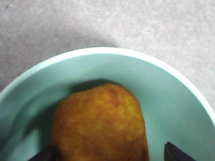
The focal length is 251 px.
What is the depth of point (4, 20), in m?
0.165
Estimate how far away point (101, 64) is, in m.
0.128
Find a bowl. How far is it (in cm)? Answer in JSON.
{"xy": [195, 118], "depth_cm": 13.2}
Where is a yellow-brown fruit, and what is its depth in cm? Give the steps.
Location: (100, 148)
Edges: (57, 150), (148, 148)
Size in the image = sqrt((148 - 57)^2 + (150 - 148)^2) = 91 px
Physical size: about 4.6 cm
Depth = focal length * physical size / size in the image = 251 * 4.6 / 91 = 12.7 cm
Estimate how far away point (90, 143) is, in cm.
11.8
